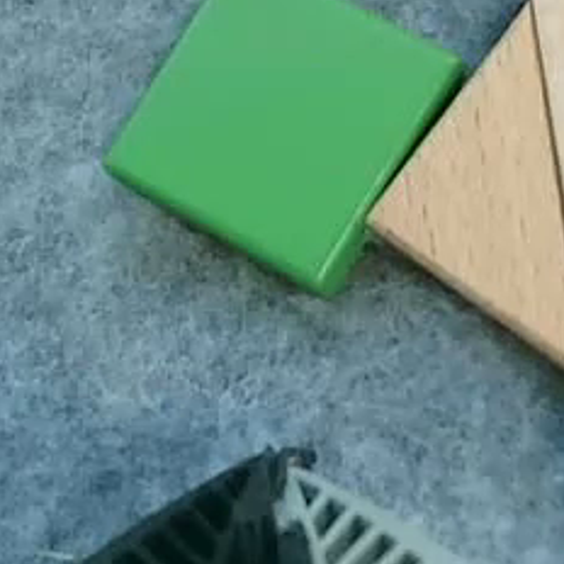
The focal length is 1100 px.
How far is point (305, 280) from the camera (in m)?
0.142
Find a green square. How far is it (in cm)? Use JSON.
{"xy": [292, 100], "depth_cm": 14.5}
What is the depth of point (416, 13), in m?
0.154
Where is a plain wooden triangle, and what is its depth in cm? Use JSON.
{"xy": [470, 210], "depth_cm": 13.8}
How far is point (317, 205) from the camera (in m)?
0.142
